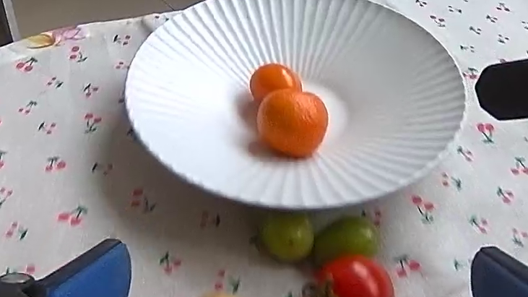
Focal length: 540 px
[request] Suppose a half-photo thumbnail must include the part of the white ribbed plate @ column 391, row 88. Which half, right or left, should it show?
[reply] right
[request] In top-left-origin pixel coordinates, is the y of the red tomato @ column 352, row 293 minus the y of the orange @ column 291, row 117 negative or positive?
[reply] positive
